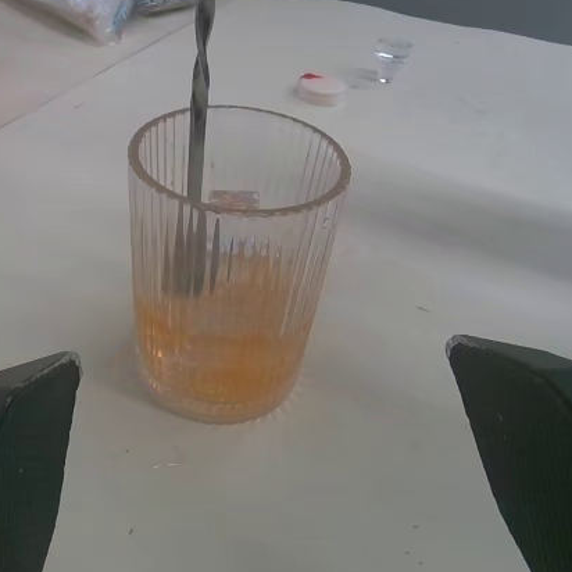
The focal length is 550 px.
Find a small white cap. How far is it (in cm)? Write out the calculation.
Pixel: (318, 89)
Opposite edges: (297, 84), (343, 95)
Apparent span = sqrt((343 - 297)^2 + (95 - 84)^2) = 47 px
Real span: about 3.6 cm
Distance from the camera = focal length * real span / apparent span = 550 * 3.6 / 47 = 42.1 cm
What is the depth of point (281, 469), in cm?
18.8
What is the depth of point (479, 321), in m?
0.246
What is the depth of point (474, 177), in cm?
34.7
